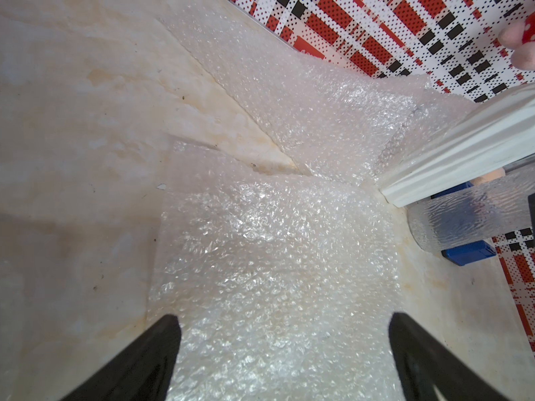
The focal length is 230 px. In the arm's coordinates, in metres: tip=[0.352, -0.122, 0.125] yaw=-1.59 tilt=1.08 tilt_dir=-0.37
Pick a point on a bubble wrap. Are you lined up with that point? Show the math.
Bubble wrap: at (277, 279)
Where the gripper would land if lowered vertically: (206, 329)
Error right in the picture ≈ 0.062 m
Error up in the picture ≈ 0.041 m
Picture right, in the arm's axes = (cos(yaw), sin(yaw)) = (cos(-1.59), sin(-1.59)) = (-0.019, -1.000)
Picture up, in the arm's axes = (-sin(yaw), cos(yaw)) = (1.000, -0.019)
Move = error right × picture right + error up × picture up = 0.062 × (-0.019, -1.000) + 0.041 × (1.000, -0.019) = (0.040, -0.063) m
New position = tip + move = (0.352, -0.122) + (0.040, -0.063) = (0.392, -0.185) m
Length of the move = √(0.040² + (-0.063)²) = 0.075 m
Lined up (within 0.02 m)? 0.075 ≥ 0.02, so no
